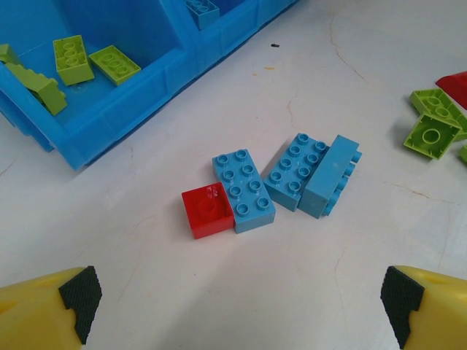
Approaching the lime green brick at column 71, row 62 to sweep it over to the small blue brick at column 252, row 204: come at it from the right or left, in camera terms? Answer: Left.
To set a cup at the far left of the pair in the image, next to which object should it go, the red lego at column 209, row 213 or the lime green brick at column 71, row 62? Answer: The lime green brick.
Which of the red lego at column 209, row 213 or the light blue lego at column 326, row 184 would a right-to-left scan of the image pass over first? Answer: The light blue lego.
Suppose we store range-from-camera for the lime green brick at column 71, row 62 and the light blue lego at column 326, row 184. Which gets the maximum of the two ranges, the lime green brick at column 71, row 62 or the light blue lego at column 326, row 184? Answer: The lime green brick.
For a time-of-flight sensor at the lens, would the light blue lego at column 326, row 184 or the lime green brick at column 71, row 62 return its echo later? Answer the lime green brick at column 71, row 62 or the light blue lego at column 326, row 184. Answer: The lime green brick.
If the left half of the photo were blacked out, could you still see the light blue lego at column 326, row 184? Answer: Yes.
